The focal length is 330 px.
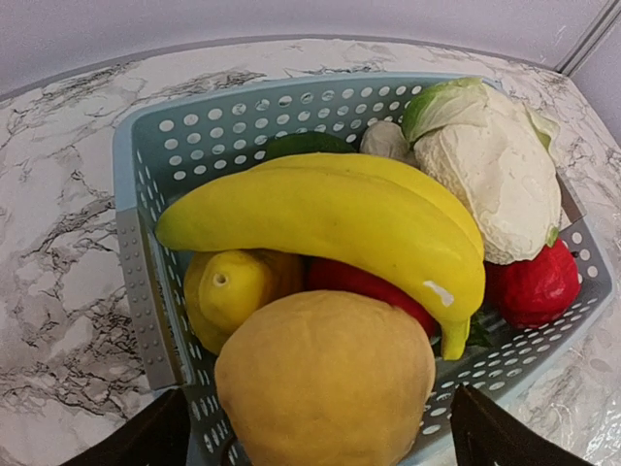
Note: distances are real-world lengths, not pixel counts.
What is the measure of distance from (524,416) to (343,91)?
286mm

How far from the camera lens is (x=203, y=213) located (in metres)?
0.128

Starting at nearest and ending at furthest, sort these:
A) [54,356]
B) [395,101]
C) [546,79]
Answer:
[54,356] < [395,101] < [546,79]

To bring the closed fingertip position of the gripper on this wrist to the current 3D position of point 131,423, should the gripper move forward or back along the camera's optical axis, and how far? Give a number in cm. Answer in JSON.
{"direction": "back", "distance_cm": 2.5}

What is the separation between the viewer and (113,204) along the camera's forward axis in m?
0.216

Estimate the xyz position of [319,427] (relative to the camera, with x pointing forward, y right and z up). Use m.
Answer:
(0.081, 0.001, -0.052)

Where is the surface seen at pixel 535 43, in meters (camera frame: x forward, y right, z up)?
(0.462, 0.428, 0.384)

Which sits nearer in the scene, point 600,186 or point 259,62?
point 259,62

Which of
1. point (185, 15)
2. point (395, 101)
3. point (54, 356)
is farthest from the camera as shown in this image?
point (185, 15)

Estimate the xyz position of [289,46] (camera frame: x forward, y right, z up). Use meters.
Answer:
(0.331, -0.030, 0.222)

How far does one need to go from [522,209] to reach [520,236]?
1.4 cm

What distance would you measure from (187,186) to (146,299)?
12.7 cm

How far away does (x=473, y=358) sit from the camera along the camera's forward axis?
20.7 centimetres

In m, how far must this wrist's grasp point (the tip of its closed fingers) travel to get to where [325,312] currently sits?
0.032

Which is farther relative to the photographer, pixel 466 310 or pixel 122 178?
pixel 122 178

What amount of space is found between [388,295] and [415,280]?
0.018 meters

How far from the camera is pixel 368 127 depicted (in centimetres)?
24.1

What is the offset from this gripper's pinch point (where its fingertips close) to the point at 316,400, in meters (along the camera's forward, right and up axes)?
(-0.009, -0.001, 0.009)

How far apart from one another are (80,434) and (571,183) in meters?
0.566

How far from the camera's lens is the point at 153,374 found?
106mm

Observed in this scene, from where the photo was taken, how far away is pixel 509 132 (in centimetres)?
15.1

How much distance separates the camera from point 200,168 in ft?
0.703

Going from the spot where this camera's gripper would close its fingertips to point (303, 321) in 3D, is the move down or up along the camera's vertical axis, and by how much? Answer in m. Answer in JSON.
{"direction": "up", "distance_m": 0.028}

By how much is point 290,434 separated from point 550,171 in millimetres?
193

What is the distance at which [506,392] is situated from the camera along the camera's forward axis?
12.8cm

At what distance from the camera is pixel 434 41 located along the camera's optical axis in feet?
1.399

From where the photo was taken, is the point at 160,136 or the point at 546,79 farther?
the point at 546,79
